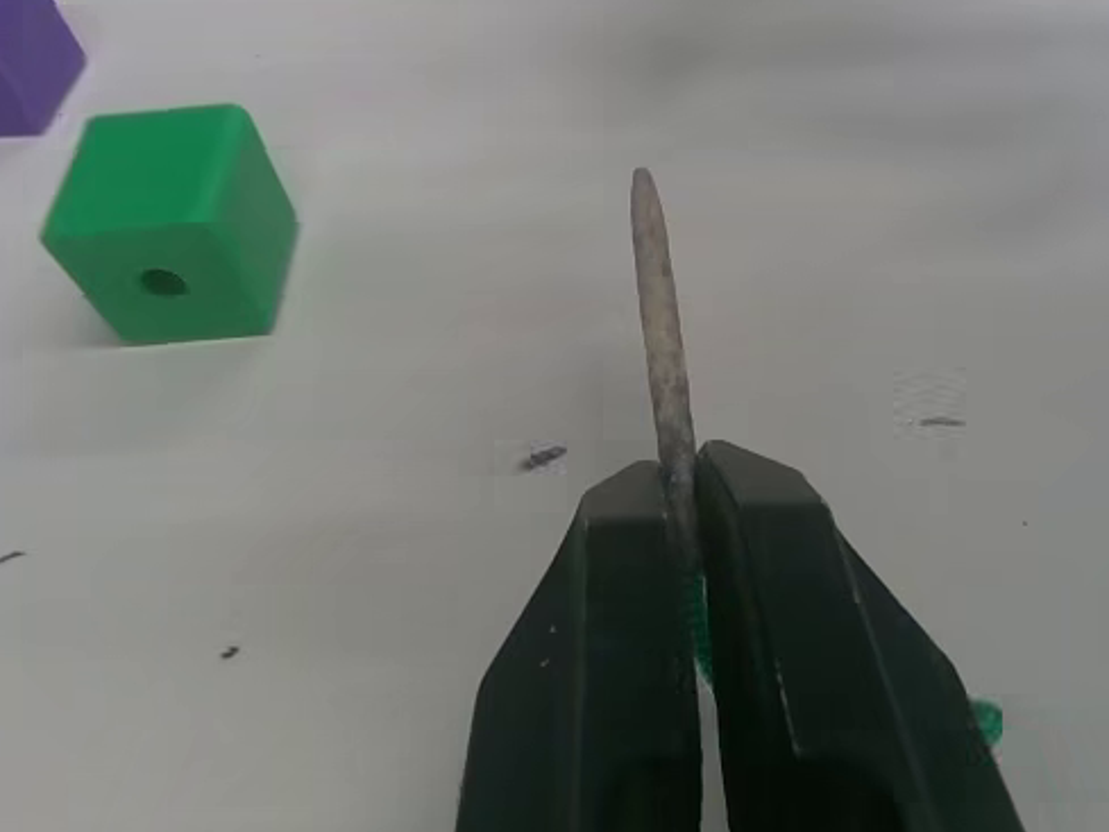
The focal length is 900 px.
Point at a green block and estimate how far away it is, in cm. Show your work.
Position in the image: (173, 216)
Edge pixels: (41, 237), (294, 214)
Size in the image = √((294 - 41)² + (237 - 214)²) = 254 px
Physical size ≈ 4.2 cm
Depth = focal length × physical size / size in the image = 900 × 4.2 / 254 = 14.9 cm
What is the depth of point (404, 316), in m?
0.159
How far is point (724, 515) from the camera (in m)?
0.080
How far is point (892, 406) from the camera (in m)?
0.141
